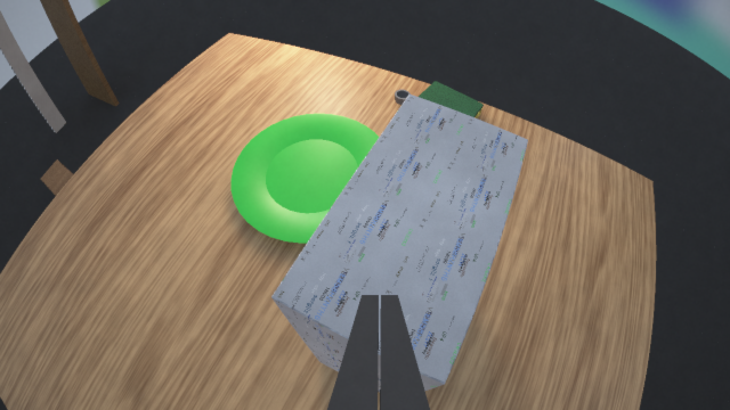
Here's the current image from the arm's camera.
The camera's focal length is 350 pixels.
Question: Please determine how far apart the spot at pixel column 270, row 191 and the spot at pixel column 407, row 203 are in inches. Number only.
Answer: 14

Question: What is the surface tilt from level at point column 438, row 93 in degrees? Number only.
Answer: 0

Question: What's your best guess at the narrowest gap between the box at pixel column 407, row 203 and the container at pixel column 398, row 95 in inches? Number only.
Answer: 11

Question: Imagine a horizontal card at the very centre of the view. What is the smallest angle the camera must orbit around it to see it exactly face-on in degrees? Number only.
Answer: 33

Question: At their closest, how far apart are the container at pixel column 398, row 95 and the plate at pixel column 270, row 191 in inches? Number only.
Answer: 4

